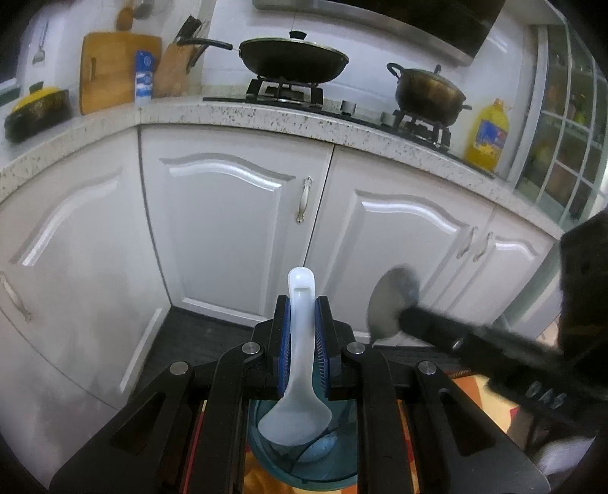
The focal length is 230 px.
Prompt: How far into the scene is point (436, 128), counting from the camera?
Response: 53.6 cm.

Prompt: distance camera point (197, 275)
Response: 66.6 cm.

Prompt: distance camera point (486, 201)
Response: 43.3 cm.

